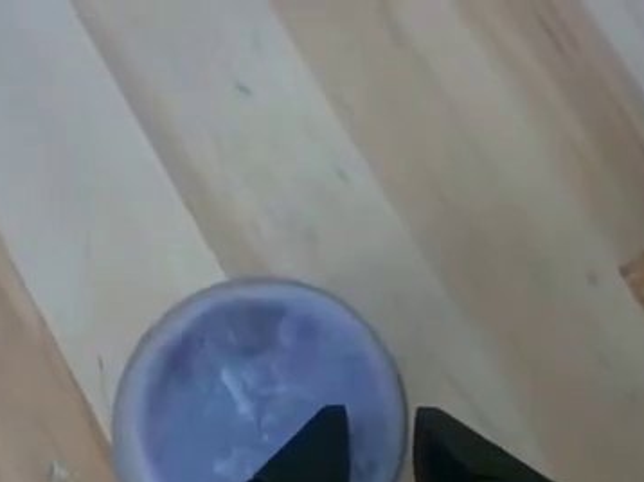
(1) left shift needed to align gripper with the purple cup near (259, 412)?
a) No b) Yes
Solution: b
